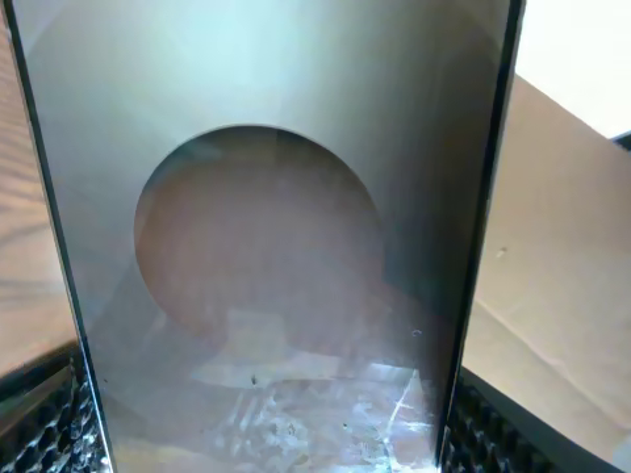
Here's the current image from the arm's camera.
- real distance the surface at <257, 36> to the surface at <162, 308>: 51 mm.
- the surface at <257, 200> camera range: 73 mm.
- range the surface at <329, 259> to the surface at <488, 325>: 939 mm.
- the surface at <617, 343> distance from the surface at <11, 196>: 1032 mm.
